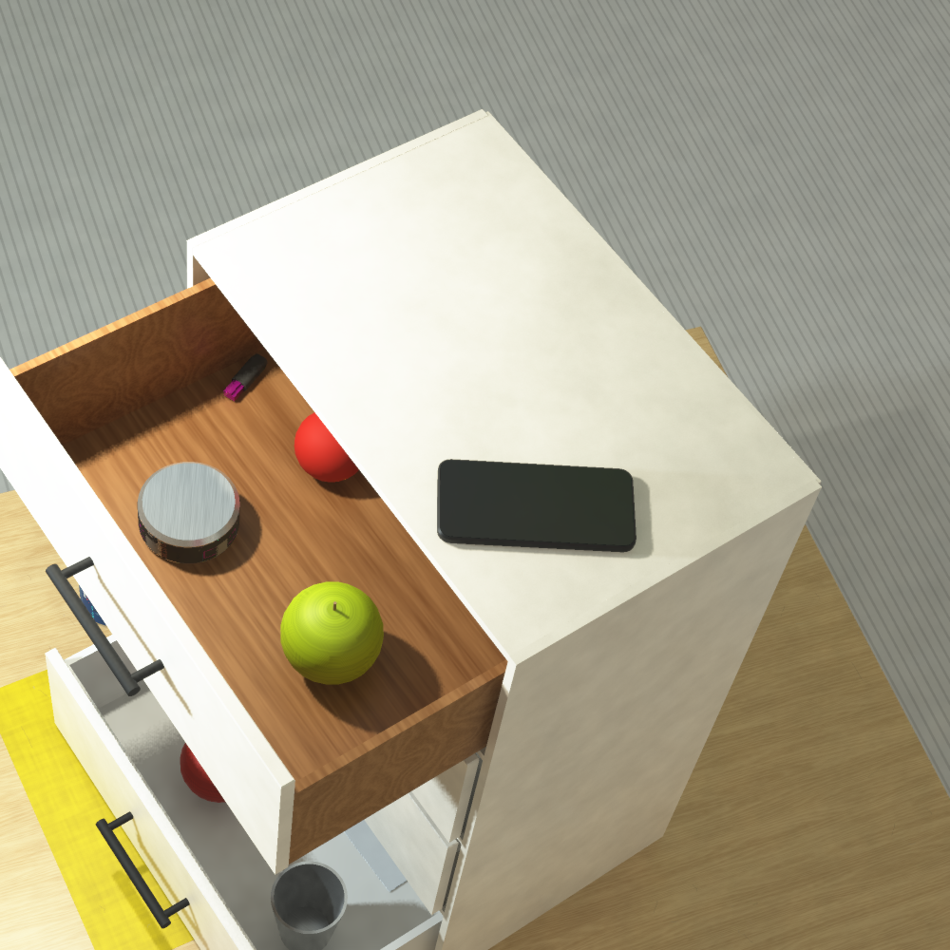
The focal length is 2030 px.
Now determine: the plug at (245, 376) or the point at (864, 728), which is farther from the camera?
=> The point at (864, 728).
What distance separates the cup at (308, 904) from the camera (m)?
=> Approximately 2.07 m.
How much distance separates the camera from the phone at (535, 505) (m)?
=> Approximately 1.56 m.
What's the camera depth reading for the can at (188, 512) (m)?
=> Approximately 1.69 m.
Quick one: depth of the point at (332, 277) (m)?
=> Approximately 1.68 m.
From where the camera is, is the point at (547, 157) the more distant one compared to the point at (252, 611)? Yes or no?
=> Yes.
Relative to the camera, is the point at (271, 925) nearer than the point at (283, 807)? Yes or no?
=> No.
